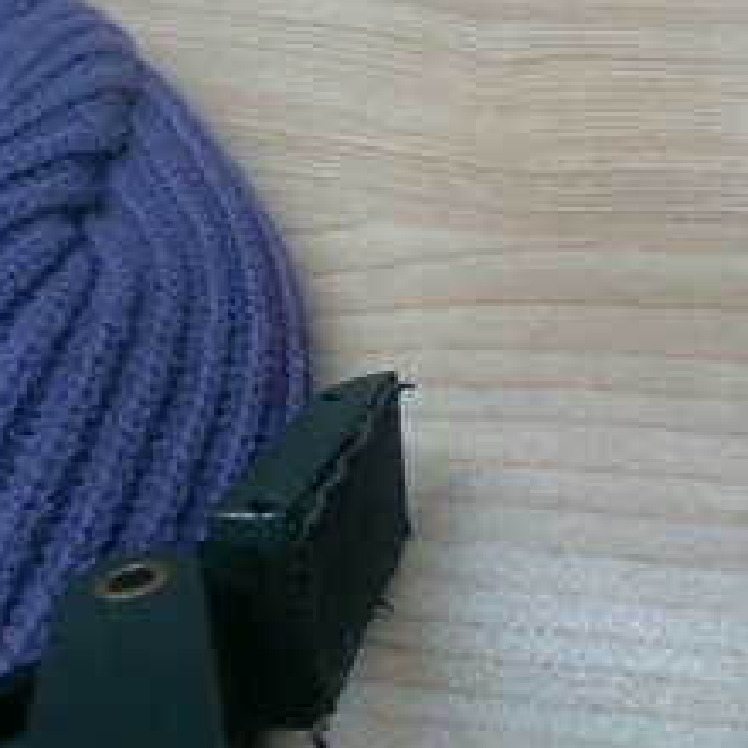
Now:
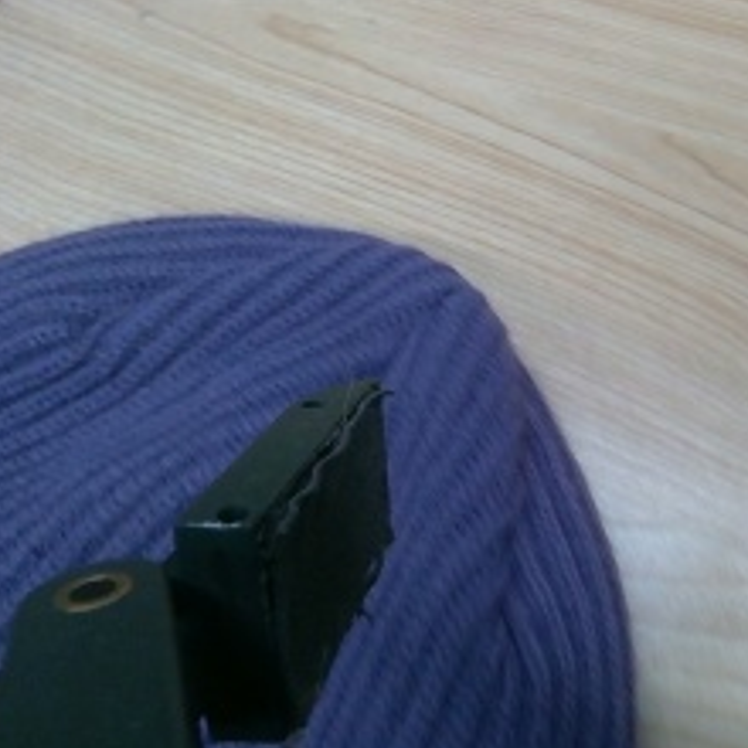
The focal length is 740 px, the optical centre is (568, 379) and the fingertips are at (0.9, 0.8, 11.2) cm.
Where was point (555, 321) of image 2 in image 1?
[226, 79]
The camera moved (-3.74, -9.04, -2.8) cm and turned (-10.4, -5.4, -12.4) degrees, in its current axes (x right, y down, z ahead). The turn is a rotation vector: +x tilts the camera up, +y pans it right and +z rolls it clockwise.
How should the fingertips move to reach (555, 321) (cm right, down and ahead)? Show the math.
In image 1: (226, 79)
Lens distortion: small
With the camera's turn undone = (226, 79) rotated by (10.4, 5.4, 12.4) degrees = (367, -143)
Shift in y = -143 - 321 = -464 px
Pixels from centre = -143 - 379 = -522 px
Depth = (focal length * move down - pixels from centre * move ahead) / shift = (740 * (-9.04) - (-522) * (-2.8)) / (-464) = (-6689.6 - 1461.6) / (-464) = -8151.2 / (-464) = 17.6 cm
Right of the camera = (x - centre x) * depth / focal length = (555 - 568) * 17.6 / 740 = -0.3 cm
Down from the camera = (y - centre y) * depth / focal length = (321 - 379) * 17.6 / 740 = -1.4 cm
Offset = (right, down, depth) - fingertips = (-0.3, -1.4, 17.6) - (0.9, 0.8, 11.2) = (-1.2, -2.2, 6.4) cm
Between the fingers? no
